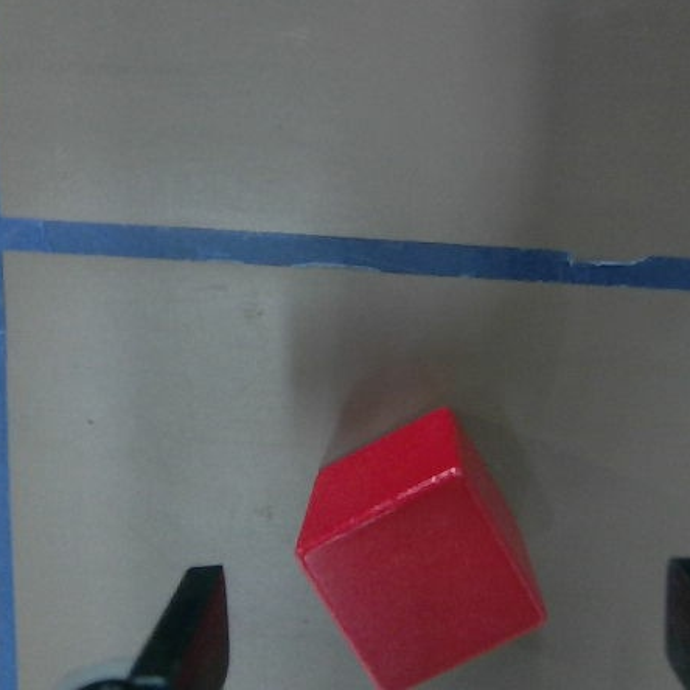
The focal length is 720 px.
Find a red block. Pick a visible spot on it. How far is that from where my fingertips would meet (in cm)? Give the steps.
Where the fingertips would meet: pixel (440, 578), depth ≈ 16.0 cm
Red block: pixel (409, 550), depth ≈ 18.0 cm
Forward = object depth − fingertip depth = 18.0 − 16.0 = 2.0 cm
Right of the fingertips ≈ -0.6 cm
Down from the fingertips ≈ 0.0 cm
Straight-line distance = √(forward² + right² + down²) = √(2.0² + (-0.6)² + 0.0²) = 2.1 cm
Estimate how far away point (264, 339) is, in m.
0.220
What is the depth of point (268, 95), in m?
0.206
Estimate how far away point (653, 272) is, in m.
0.214
